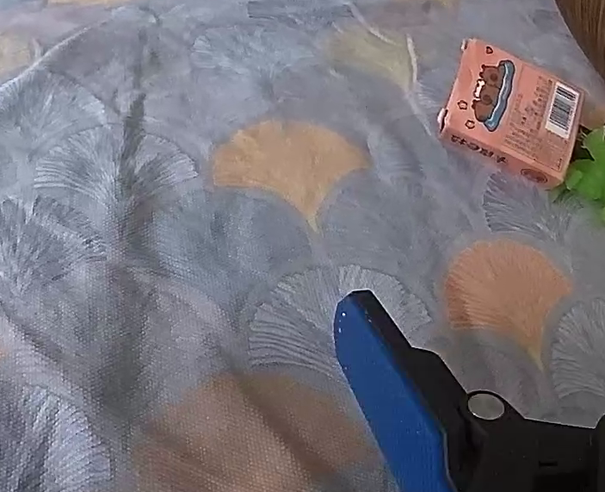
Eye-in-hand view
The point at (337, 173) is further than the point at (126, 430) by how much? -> 6.7 centimeters
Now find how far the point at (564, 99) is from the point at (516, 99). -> 2.2 centimeters
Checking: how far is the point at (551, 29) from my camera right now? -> 29.5 centimeters
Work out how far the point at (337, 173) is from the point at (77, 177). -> 9.2 centimeters
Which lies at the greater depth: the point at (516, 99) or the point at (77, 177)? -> The point at (516, 99)
